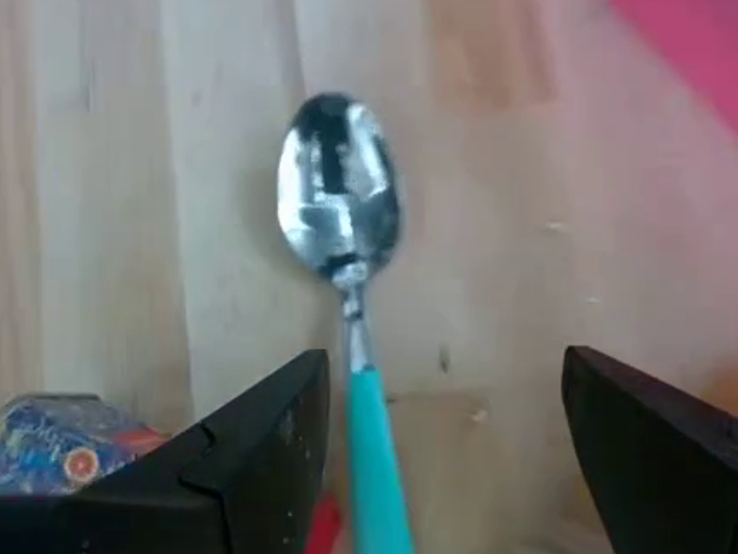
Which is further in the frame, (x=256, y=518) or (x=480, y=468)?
(x=480, y=468)

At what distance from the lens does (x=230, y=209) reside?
189 millimetres

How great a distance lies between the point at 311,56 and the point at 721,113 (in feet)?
0.48

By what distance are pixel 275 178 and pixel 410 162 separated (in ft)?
0.15

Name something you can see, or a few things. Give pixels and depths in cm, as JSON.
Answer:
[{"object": "teal-handled spoon", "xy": [342, 172], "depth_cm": 17.0}, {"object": "tin", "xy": [44, 447], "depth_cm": 13.4}]

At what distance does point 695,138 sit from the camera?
192 millimetres

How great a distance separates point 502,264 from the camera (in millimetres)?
183

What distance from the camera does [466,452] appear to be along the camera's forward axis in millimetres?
171

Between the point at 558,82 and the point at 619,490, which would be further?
the point at 558,82

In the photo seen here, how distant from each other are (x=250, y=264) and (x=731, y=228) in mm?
162

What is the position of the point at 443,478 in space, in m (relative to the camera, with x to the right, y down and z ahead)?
(0.023, 0.061, 0.169)

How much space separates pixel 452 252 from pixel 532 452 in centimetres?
6.8

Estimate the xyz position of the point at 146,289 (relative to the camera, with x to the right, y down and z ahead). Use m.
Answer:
(-0.070, 0.004, 0.184)

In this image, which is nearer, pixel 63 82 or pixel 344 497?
pixel 344 497

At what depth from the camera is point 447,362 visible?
177 mm

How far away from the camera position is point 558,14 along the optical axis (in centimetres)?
20.4

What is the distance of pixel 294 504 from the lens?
0.08m

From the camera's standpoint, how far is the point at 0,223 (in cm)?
19.0
